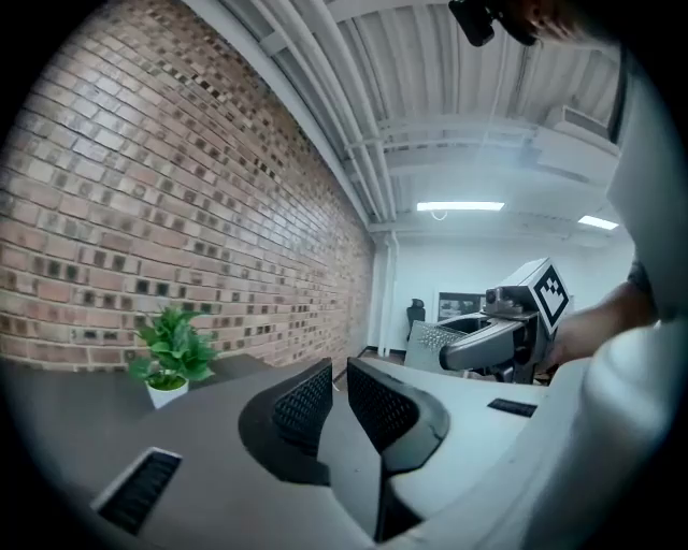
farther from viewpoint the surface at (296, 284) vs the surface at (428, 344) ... the surface at (296, 284)
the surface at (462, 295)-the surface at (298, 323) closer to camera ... the surface at (298, 323)
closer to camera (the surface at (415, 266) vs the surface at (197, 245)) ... the surface at (197, 245)
